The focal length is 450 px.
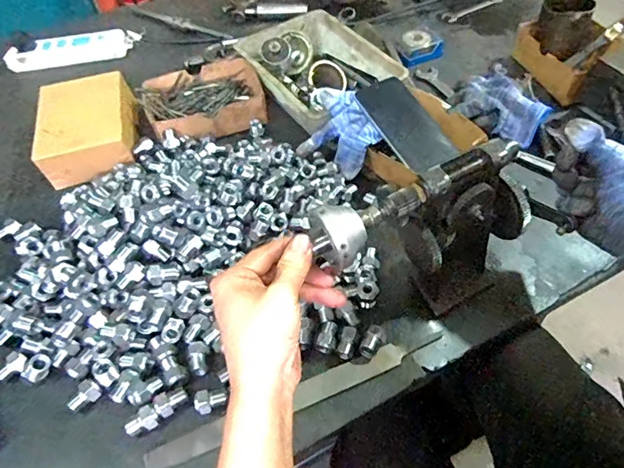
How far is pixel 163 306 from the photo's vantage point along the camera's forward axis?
0.487 metres

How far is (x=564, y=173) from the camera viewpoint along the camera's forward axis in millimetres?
424

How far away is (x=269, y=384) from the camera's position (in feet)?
0.944

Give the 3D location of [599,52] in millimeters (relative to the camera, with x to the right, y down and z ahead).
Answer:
(468, -295, 706)

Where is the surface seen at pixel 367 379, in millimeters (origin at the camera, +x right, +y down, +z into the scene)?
(56, 144, 448)

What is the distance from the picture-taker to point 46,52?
34.00 inches

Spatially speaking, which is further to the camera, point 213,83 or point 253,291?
point 213,83

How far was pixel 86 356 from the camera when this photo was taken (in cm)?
47.2

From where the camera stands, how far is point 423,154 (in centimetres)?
59.0

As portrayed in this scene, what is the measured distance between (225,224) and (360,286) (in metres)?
0.176

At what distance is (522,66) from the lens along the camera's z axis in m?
0.749

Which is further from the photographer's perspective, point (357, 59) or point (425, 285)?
point (357, 59)

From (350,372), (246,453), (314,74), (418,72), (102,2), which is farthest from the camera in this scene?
(102,2)

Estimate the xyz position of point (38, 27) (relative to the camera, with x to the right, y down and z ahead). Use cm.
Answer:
(-116.7, -88.6, 203.6)

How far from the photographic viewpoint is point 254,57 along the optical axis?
74.8cm

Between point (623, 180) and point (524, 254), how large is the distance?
0.541ft

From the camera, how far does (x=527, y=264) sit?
1.690ft

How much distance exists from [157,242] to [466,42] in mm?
661

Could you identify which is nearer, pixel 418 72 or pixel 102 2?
pixel 418 72

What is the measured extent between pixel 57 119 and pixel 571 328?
3.713 feet

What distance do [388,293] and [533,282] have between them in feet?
0.554

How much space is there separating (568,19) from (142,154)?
0.675 m

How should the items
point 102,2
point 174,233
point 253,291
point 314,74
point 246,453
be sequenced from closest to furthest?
point 246,453 → point 253,291 → point 174,233 → point 314,74 → point 102,2
